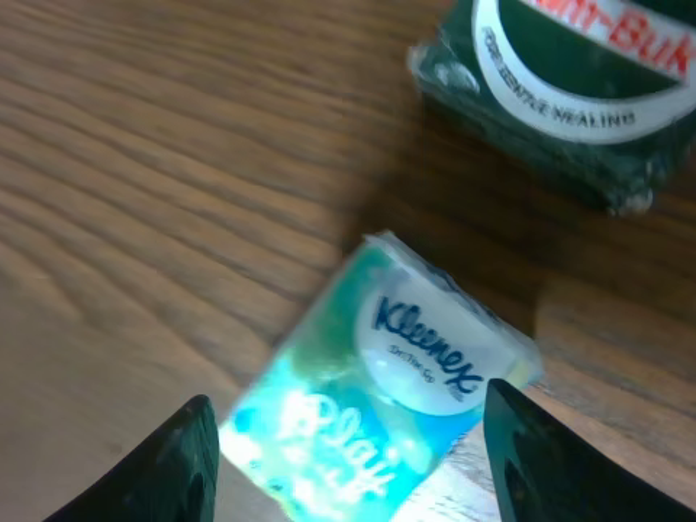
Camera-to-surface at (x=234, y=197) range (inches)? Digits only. 6.1
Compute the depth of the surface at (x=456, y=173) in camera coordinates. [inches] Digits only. 5.4
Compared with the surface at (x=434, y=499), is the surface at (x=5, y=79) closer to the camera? Nope
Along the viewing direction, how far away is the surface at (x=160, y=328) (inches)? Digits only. 6.5
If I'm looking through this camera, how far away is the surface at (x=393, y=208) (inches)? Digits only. 5.6
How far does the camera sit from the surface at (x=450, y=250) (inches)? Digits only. 5.4
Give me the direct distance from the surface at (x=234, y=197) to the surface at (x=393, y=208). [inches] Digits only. 2.1
